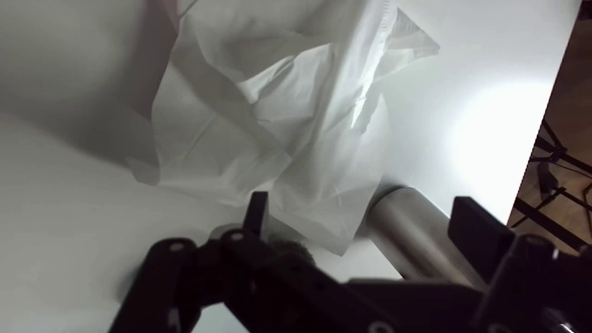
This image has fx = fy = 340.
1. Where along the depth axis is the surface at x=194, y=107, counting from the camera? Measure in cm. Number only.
25.9
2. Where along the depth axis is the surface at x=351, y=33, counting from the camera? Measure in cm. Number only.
26.8
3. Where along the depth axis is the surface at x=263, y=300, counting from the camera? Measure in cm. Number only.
9.7
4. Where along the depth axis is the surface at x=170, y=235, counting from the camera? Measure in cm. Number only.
35.4
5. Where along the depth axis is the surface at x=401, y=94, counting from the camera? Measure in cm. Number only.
37.4
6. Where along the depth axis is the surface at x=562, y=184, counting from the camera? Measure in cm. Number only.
236.5
